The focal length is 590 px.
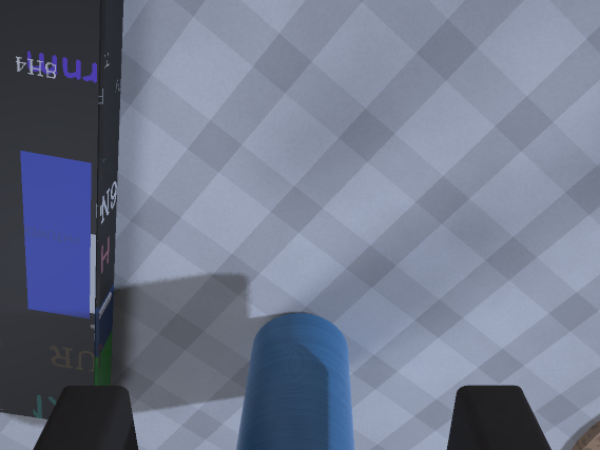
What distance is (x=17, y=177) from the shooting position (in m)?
0.153

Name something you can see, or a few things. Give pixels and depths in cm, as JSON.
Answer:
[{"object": "cylinder", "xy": [296, 408], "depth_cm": 15.0}]

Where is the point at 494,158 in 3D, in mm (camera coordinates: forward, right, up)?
(162, 53, 18)

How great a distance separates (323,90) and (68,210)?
7.5 centimetres

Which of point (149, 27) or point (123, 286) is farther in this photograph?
point (123, 286)

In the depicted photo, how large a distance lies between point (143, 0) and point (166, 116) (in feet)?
0.096

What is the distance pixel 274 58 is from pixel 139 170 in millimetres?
50

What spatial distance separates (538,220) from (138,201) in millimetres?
116

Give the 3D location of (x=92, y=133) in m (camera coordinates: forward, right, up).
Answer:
(0.147, -0.051, 0.023)

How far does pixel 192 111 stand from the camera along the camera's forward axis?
0.159 meters

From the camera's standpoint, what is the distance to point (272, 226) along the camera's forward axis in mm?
174

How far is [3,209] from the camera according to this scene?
0.516 feet

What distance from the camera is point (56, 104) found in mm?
144

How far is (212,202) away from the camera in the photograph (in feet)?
0.561

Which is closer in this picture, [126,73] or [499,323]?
[126,73]

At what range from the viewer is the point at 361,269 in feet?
0.590

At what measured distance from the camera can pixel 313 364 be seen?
0.166 meters

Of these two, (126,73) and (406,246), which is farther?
(406,246)
